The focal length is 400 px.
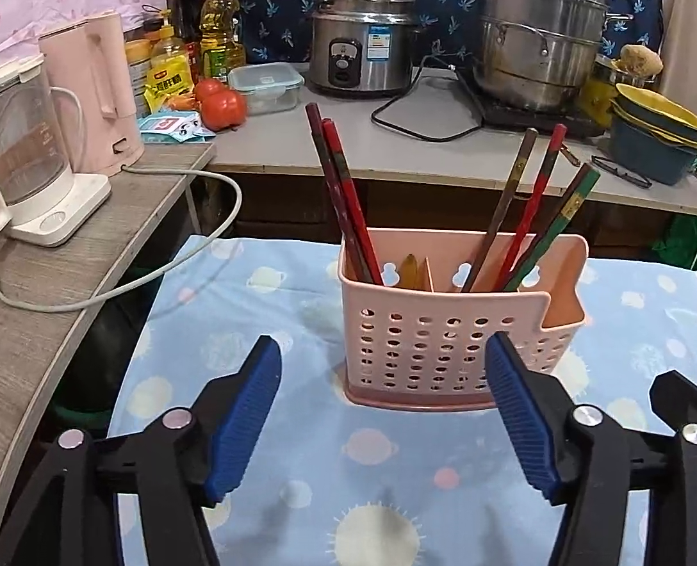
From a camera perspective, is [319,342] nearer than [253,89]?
Yes

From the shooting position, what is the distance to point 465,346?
26.9 centimetres

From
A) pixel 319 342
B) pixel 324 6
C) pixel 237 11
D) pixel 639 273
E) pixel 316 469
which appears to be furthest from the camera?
pixel 237 11

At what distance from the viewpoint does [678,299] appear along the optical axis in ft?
1.31

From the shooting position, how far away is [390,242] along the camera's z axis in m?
0.29

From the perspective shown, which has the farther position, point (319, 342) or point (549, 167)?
point (319, 342)

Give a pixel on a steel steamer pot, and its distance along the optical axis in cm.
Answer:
(541,31), 54.8 cm

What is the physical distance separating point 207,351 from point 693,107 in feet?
4.27

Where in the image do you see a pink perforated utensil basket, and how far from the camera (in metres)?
(432, 332), 0.262 metres

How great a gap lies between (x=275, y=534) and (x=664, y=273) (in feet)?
1.91

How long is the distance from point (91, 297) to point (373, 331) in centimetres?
28.7

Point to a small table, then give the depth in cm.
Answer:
[380, 524], 26.0 cm

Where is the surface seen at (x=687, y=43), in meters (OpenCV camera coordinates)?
(0.901, -0.610, 0.604)

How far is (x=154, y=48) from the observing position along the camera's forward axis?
64.5cm

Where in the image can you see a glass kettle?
(15,153)

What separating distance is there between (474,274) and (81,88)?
0.55 metres

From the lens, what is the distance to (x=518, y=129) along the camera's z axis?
711 millimetres

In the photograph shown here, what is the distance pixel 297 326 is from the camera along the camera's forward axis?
15.88 inches

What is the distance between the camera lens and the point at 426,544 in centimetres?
24.5

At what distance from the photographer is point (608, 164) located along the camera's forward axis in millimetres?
628

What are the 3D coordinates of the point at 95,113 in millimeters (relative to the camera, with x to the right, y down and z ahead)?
(-368, -226, 439)

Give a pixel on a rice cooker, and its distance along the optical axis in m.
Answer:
(364, 38), 0.688 m
